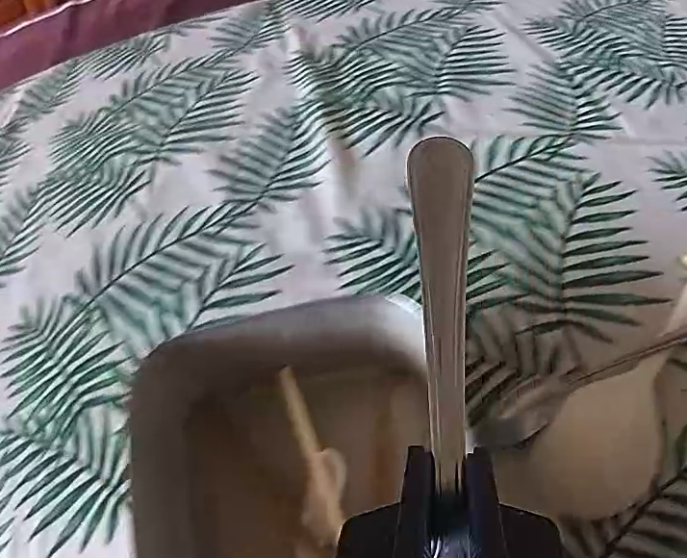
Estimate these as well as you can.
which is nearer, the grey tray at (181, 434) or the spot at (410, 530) The spot at (410, 530)
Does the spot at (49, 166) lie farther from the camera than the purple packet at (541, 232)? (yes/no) There isn't a purple packet in this view.
